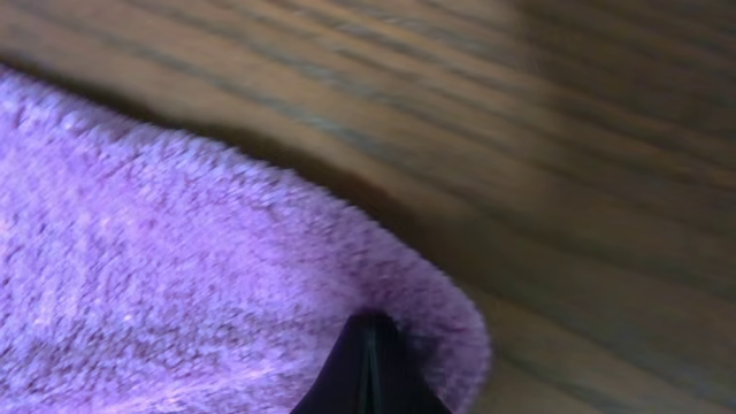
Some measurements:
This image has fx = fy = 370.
The range from the camera to the spot at (168, 242) is 0.097 metres.
In this image, the depth of the spot at (259, 79) is roughly 0.098 metres.
By my estimate, the spot at (370, 331) is 0.081 metres from the camera.
In the real scene, the spot at (259, 79) and the spot at (168, 242) are separated by 0.049 metres, point to point.
Seen from the camera, the spot at (711, 116) lies at a depth of 0.094 metres.
Taking depth into account, the spot at (711, 116) and the spot at (542, 84) are 0.043 metres apart.
The real-world distance between the spot at (75, 344) and the spot at (253, 353) is approximately 0.049 metres.
